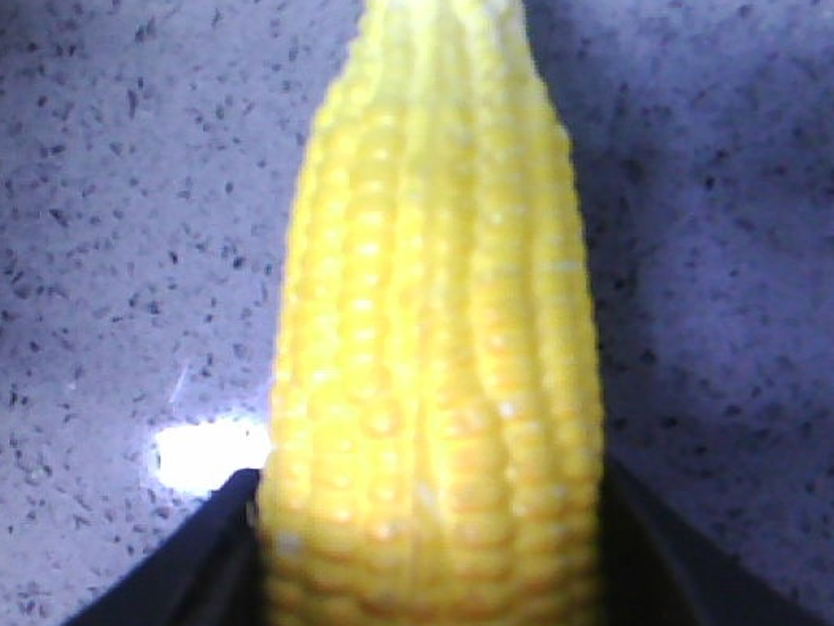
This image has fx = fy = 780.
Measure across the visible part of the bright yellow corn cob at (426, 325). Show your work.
True size ~ 3.9 cm
Opposite edges: (280, 326), (592, 325)
Size in pixels = sqrt((592 - 280)**2 + (326 - 325)**2) = 312 px
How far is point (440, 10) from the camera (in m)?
0.098
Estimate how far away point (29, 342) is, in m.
0.151
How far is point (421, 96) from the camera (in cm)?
9.5
